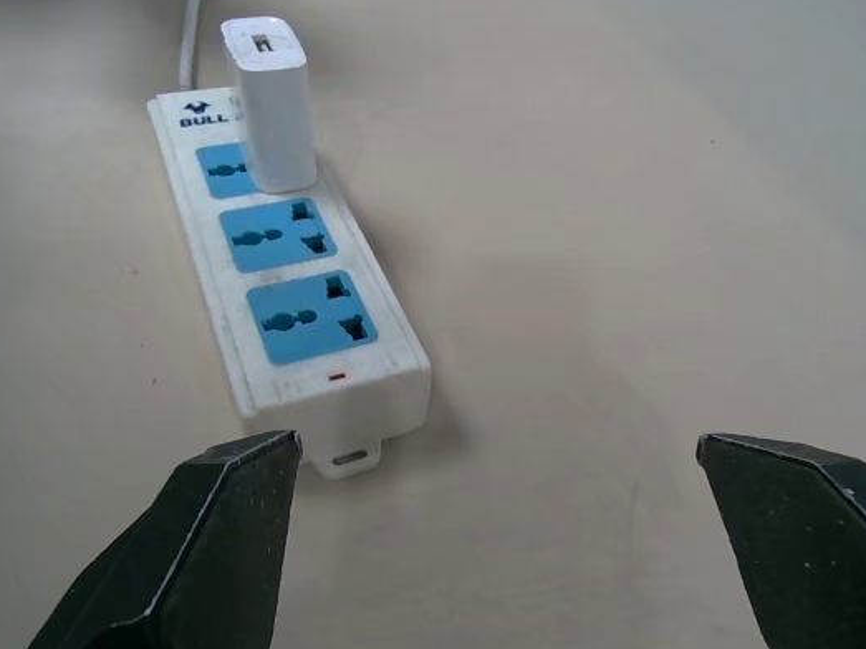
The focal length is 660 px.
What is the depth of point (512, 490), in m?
0.204
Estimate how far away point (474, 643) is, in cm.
17.3
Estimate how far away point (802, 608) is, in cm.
7.6
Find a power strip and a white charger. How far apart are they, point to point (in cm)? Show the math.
Power strip: at (323, 356), depth: about 18.4 cm
White charger: at (269, 62), depth: about 21.0 cm
Offset in the image plane: about 10.0 cm
Depth offset = 21.0 - 18.4 = 2.6 cm
Straight-line distance = sqrt(offset in the image plane^2 + depth offset^2) = sqrt(10.0^2 + 2.6^2) = 10.3 cm
